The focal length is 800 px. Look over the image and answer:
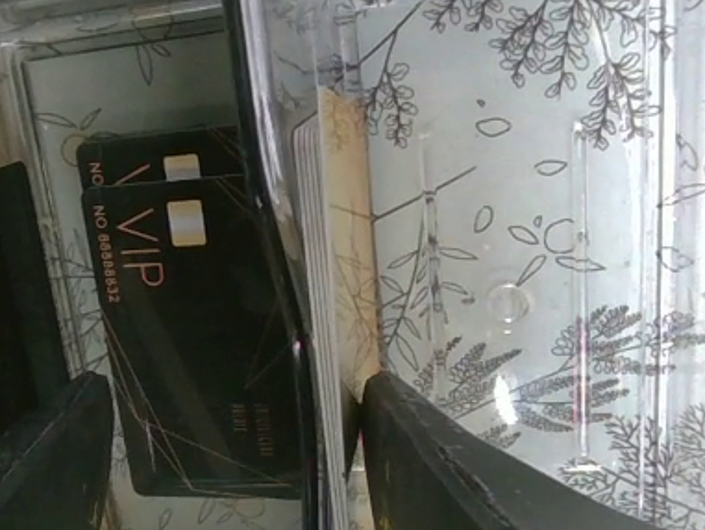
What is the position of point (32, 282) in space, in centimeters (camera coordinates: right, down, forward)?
(-7.9, 0.4, 18.9)

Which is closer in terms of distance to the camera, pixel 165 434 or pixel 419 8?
pixel 419 8

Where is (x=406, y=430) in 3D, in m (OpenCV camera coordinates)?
(0.007, 0.023, 0.112)

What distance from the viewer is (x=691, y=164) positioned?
181mm

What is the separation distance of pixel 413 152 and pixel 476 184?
1.6 centimetres

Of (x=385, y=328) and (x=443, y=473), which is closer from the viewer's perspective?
(x=443, y=473)

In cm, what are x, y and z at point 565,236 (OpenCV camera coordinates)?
(4.7, -0.6, 18.7)

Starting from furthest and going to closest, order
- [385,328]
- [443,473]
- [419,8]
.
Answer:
[385,328], [419,8], [443,473]

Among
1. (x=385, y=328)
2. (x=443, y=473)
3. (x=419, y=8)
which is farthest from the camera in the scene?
(x=385, y=328)

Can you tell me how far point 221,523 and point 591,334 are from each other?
0.358 ft

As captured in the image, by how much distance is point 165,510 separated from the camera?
218 millimetres

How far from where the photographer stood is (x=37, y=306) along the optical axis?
0.191m

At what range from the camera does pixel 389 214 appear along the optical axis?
18.9 cm

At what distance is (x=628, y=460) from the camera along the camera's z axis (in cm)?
20.1

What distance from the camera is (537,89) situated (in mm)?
179

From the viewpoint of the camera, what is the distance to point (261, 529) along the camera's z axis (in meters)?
0.216

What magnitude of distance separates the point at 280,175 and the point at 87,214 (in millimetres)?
80

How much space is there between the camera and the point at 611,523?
81mm

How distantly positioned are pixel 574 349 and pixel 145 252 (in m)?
0.104

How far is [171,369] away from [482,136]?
9.2cm

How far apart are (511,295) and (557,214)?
0.070 feet

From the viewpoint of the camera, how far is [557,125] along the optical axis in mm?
181

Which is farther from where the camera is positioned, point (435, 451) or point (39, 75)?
point (39, 75)
